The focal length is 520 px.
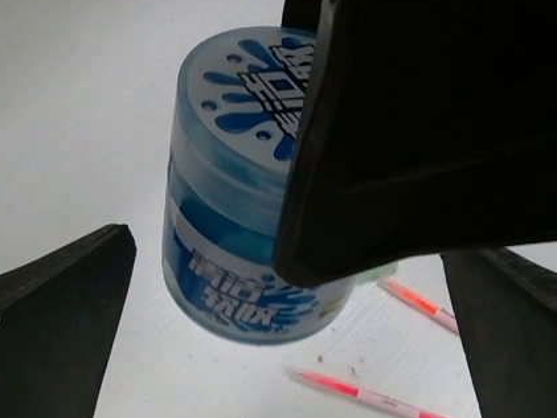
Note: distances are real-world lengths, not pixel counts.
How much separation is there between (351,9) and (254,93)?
2.27 inches

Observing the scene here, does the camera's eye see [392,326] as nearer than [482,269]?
No

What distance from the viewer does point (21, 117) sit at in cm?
46.0

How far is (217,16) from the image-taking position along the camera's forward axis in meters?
0.513

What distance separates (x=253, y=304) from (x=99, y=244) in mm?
41

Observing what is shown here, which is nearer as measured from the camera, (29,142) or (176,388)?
(176,388)

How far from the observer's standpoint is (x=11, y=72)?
1.563 feet

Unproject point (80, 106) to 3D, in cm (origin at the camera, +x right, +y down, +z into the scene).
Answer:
(-17.7, -9.2, 46.8)

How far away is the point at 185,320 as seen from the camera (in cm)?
40.7

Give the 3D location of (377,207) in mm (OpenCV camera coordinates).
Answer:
(19, 0, 96)

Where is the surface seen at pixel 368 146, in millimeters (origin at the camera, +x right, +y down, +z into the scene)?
(15, -11, 86)

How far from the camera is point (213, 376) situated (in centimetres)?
39.3

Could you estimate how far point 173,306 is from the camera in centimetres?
41.0

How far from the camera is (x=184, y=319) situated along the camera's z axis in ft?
1.334

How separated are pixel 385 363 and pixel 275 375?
0.085m

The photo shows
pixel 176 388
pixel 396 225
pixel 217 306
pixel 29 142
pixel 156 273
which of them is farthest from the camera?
pixel 29 142

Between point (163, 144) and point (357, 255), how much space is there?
37.6cm

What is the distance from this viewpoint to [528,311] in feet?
0.306

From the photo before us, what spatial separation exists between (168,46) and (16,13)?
0.151 m

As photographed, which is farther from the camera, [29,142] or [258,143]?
[29,142]

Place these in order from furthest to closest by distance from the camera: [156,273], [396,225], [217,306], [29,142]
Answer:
[29,142] > [156,273] > [217,306] > [396,225]

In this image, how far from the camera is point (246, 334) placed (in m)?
0.146
